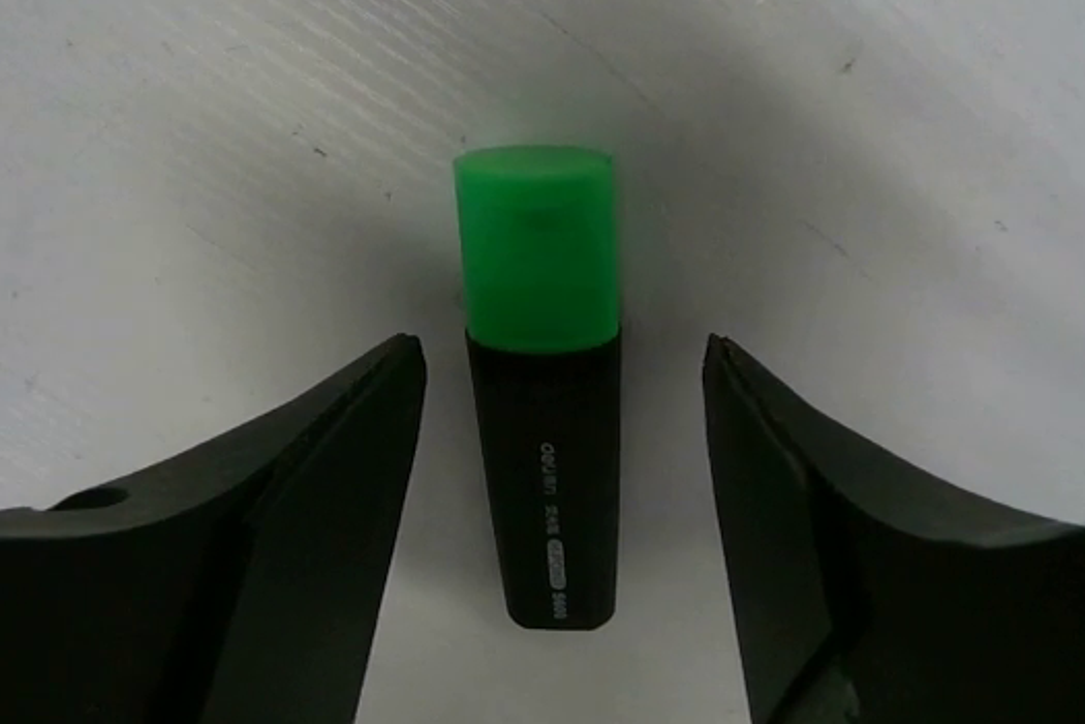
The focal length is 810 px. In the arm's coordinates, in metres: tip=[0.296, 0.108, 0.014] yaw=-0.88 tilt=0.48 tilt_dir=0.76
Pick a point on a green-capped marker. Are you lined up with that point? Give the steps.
Green-capped marker: at (538, 230)
Going straight down, the gripper lands at: (561, 354)
Gap right in the picture: about -0.003 m
Gap up in the picture: about 0.028 m
Picture right, in the arm's axes = (cos(yaw), sin(yaw)) = (cos(-0.88), sin(-0.88)) = (0.637, -0.771)
Picture up, in the arm's axes = (-sin(yaw), cos(yaw)) = (0.771, 0.637)
Move = gap right * picture right + gap up * picture up = -0.003 * (0.637, -0.771) + 0.028 * (0.771, 0.637) = (0.020, 0.020) m
New position = tip + move = (0.296, 0.108) + (0.020, 0.020) = (0.316, 0.128) m
Distance to move = sqrt(0.020^2 + 0.020^2) = 0.028 m
Lined up (within 0.02 m)? 0.028 >= 0.02, so no
